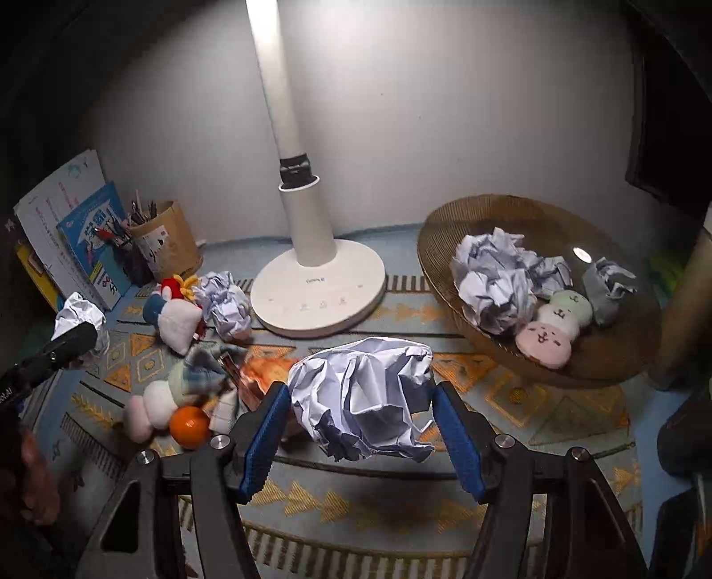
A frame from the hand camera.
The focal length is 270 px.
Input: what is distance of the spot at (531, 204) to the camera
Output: 29.0 cm
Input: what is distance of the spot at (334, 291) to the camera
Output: 28.9 cm
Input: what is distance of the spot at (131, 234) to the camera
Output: 30.5 cm
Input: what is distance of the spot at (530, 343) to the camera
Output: 20.0 cm
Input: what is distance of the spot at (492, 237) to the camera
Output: 22.5 cm
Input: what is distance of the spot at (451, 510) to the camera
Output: 14.7 cm
